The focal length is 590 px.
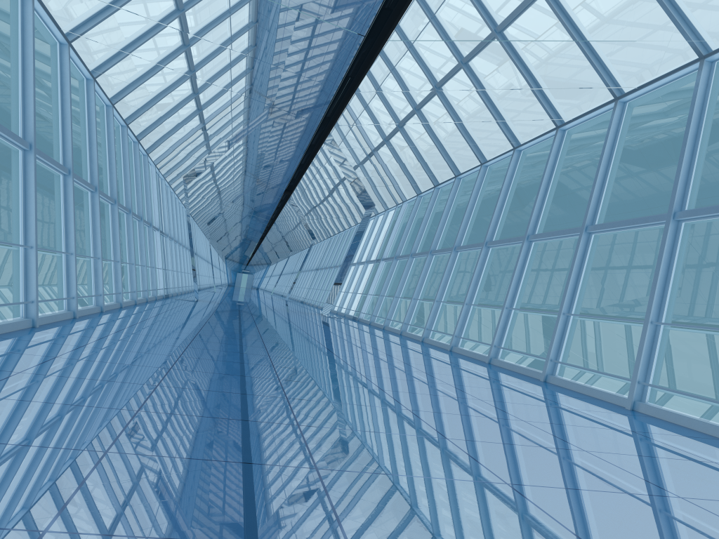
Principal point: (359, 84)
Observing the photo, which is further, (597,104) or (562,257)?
(562,257)

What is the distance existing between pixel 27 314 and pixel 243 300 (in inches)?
931

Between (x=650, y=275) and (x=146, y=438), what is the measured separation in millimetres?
41064

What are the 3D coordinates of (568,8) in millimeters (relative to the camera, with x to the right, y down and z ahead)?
(2183, -790, 6213)

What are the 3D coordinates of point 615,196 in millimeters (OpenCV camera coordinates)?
(16804, 7345, 39031)

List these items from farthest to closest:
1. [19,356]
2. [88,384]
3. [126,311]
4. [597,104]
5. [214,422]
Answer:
1. [126,311]
2. [597,104]
3. [19,356]
4. [88,384]
5. [214,422]

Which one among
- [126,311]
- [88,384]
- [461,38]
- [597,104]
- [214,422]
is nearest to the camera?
[214,422]

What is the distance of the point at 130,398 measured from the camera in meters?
4.02

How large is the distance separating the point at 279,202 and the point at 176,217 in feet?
12.6

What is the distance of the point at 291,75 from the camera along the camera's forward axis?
8.56 metres

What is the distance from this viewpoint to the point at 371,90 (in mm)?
8521

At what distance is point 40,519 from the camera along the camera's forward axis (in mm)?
2001

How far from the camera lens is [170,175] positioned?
73.0 ft

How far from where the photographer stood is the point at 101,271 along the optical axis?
37.2 ft

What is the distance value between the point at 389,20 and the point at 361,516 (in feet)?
15.8

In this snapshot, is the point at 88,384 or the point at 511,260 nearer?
the point at 88,384

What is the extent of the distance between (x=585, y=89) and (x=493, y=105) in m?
1.45

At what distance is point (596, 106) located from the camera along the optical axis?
412 inches

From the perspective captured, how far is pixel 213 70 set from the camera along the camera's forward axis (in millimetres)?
9480

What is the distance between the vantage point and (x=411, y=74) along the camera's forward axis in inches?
313

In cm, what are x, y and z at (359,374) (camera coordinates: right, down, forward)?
(0, 329, 674)

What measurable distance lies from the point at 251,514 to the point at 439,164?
43.2 feet

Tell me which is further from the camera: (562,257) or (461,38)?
(562,257)
